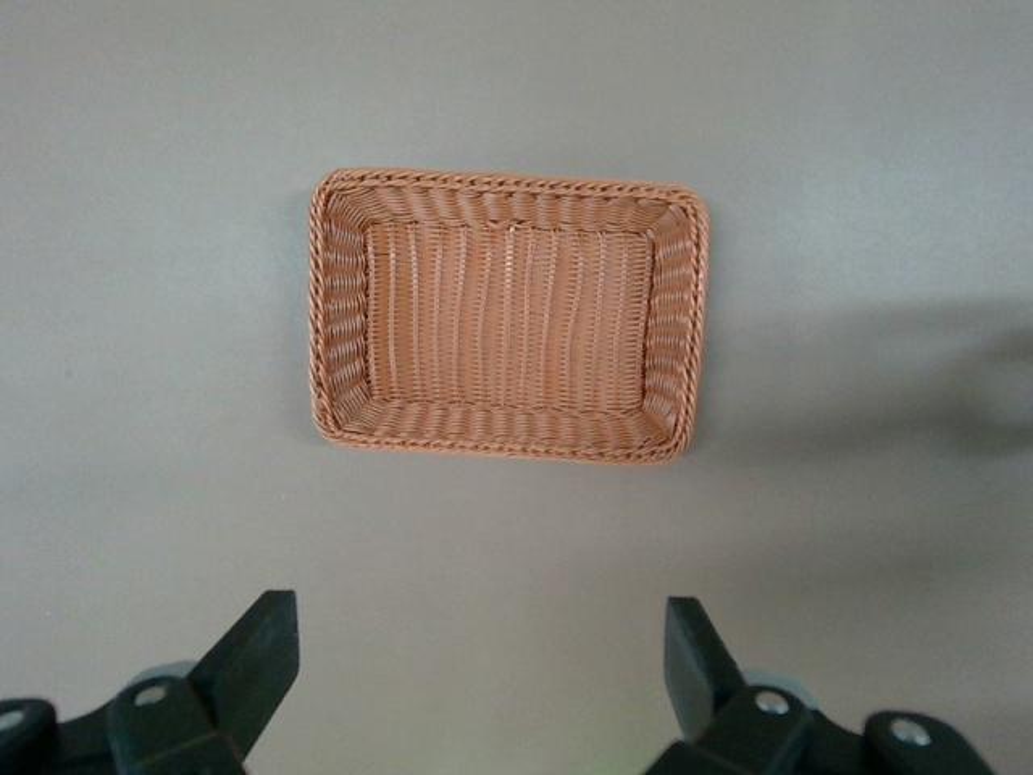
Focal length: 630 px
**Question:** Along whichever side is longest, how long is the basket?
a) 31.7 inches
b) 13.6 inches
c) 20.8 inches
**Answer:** b

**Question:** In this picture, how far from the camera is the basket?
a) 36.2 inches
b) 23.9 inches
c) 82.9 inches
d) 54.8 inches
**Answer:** b

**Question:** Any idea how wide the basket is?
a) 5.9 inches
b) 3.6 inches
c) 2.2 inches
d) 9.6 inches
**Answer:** d

